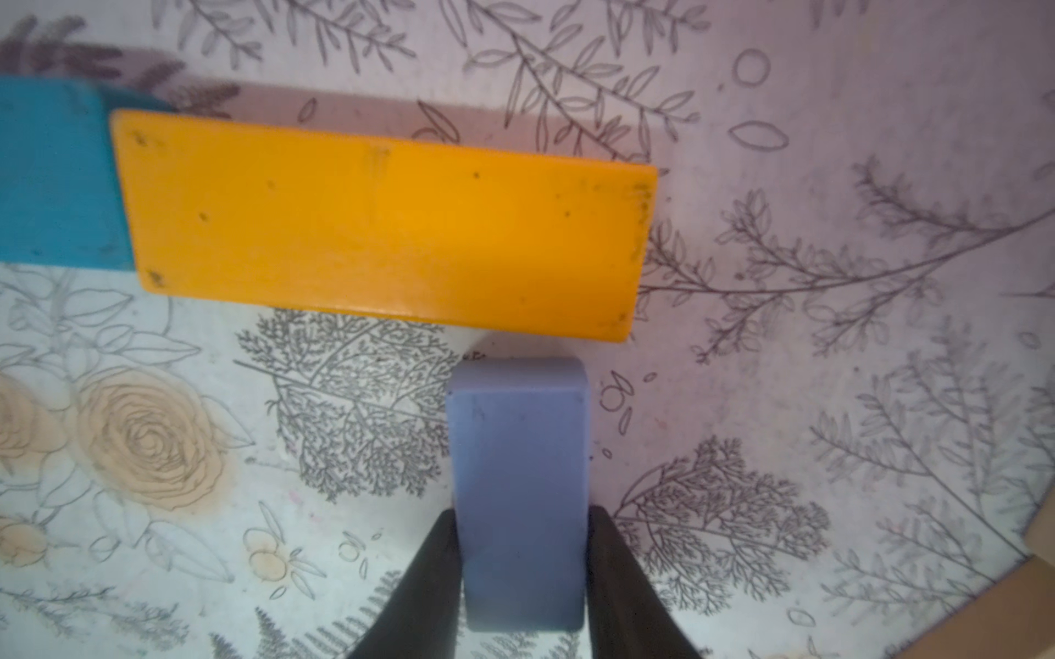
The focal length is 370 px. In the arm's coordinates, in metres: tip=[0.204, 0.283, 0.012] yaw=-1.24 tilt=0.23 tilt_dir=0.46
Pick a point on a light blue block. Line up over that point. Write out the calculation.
Light blue block: at (518, 403)
Going straight down, the gripper lands at: (523, 534)
Gap right in the picture ~ -0.001 m
Gap up in the picture ~ 0.040 m
Picture right, in the arm's axes = (cos(yaw), sin(yaw)) = (cos(-1.24), sin(-1.24)) = (0.325, -0.946)
Picture up, in the arm's axes = (-sin(yaw), cos(yaw)) = (0.946, 0.325)
Move = gap right * picture right + gap up * picture up = -0.001 * (0.325, -0.946) + 0.040 * (0.946, 0.325) = (0.038, 0.014) m
New position = tip + move = (0.204, 0.283) + (0.038, 0.014) = (0.242, 0.297) m
Length of the move = sqrt(0.038**2 + 0.014**2) = 0.040 m
Already lined up (within 0.02 m)? 0.040 >= 0.02, so no
